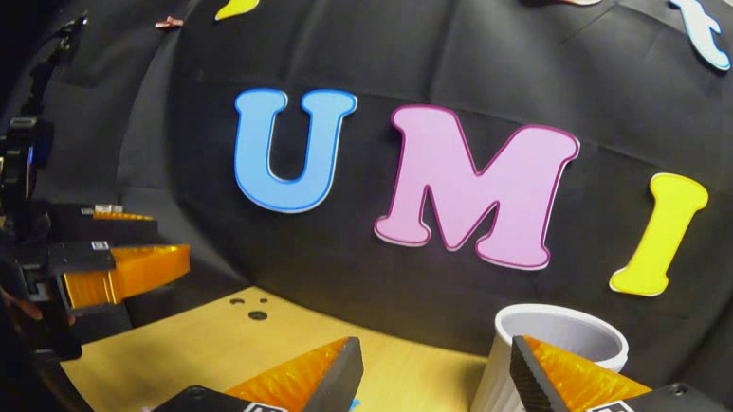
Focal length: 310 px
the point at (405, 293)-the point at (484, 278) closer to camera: The point at (484, 278)
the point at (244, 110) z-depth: 0.721m
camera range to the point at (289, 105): 0.672m
